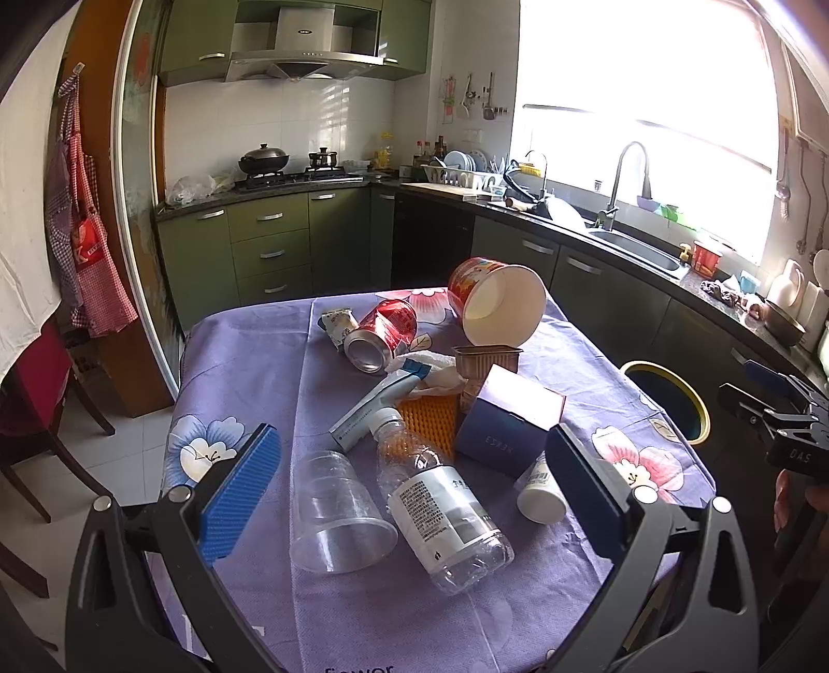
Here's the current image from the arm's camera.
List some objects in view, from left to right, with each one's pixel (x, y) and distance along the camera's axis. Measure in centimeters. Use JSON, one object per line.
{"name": "clear plastic cup", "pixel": [338, 527], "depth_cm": 22.9}
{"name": "red soda can", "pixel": [389, 330], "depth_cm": 39.3}
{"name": "toothpaste tube", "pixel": [399, 383], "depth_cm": 32.3}
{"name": "orange sponge cloth", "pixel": [434, 418], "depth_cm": 32.6}
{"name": "crumpled snack wrapper", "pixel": [443, 378], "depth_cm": 34.2}
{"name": "clear plastic bottle", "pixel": [453, 537], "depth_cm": 18.0}
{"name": "brown plastic tray", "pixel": [474, 364], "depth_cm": 33.9}
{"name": "instant noodle bucket", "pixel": [494, 302], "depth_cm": 44.1}
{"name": "dark blue box", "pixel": [505, 429], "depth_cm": 25.7}
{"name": "white paper cup", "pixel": [541, 501], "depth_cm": 22.3}

